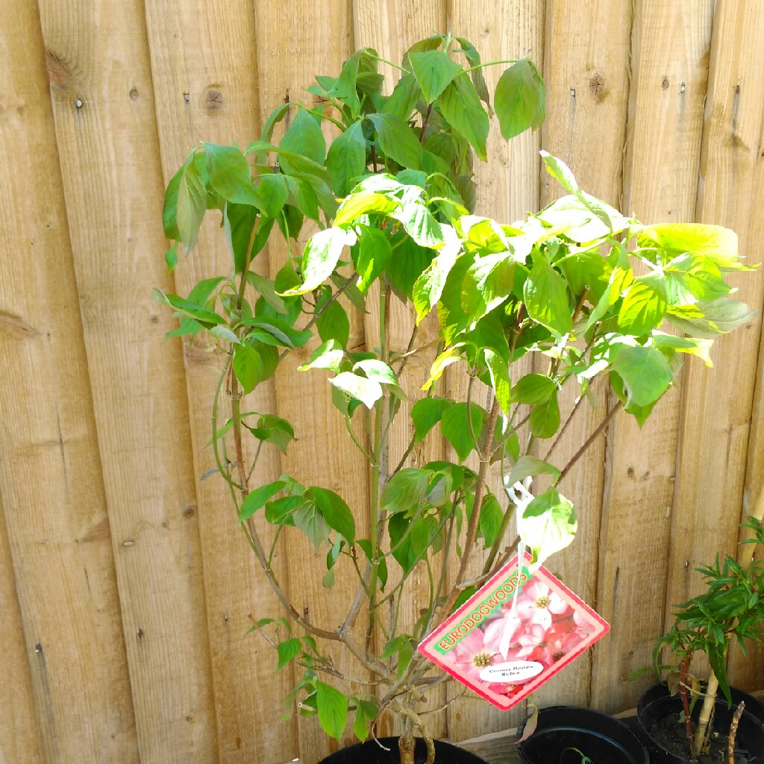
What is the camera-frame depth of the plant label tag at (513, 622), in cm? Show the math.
Edges: (463, 685), (569, 588)
Physical size parallel to the image plane ≈ 17.1 cm
Apparent size = √((569 - 463)² + (685 - 588)²) = 144 px
Focal length ≈ 810 px
Depth = focal length · physical size / apparent size = 810 · 17.1 / 144 = 96.2 cm
